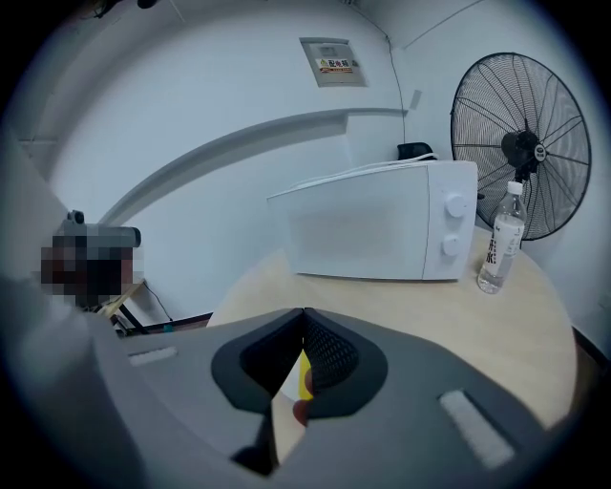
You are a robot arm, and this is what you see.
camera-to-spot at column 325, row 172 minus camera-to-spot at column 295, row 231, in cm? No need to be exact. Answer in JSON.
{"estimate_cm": 75}
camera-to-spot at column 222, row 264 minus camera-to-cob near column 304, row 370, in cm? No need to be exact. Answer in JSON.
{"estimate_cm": 101}
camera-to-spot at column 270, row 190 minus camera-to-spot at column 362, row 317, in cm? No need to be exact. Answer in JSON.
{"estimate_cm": 82}
